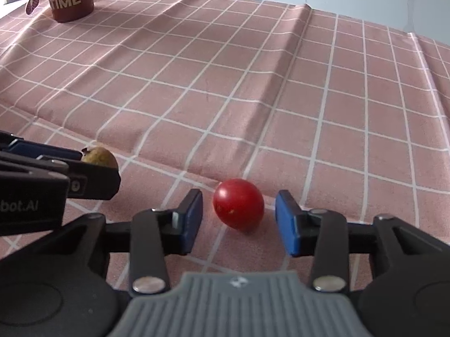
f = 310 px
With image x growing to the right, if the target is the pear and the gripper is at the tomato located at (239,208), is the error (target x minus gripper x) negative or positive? negative
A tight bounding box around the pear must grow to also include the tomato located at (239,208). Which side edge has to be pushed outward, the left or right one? right
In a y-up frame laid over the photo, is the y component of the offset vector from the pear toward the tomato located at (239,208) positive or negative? negative
